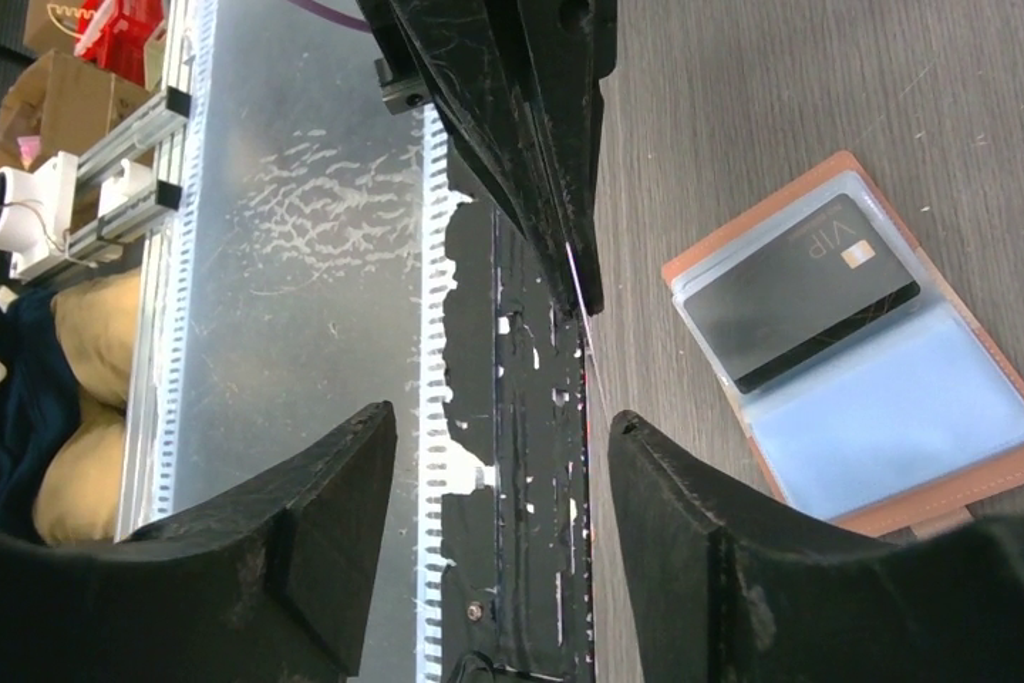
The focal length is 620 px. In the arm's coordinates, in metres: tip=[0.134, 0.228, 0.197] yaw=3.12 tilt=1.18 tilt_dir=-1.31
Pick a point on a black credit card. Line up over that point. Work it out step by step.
Black credit card: at (804, 292)
Spot straight below the gripper: (718, 455)
Offset right in the image ≈ 0.050 m
Offset up in the image ≈ 0.069 m
Image right, in the arm's axes = (cos(yaw), sin(yaw)) = (cos(3.12), sin(3.12)) = (-1.000, 0.022)
Image up, in the arm's axes = (-sin(yaw), cos(yaw)) = (-0.022, -1.000)
Move = offset right × image right + offset up × image up = 0.050 × (-1.000, 0.022) + 0.069 × (-0.022, -1.000) = (-0.052, -0.068) m
New position = tip + move = (0.134, 0.228) + (-0.052, -0.068) = (0.082, 0.160) m
Length of the move = √((-0.052)² + (-0.068)²) = 0.086 m
Already lined up (within 0.02 m)? 0.086 ≥ 0.02, so no
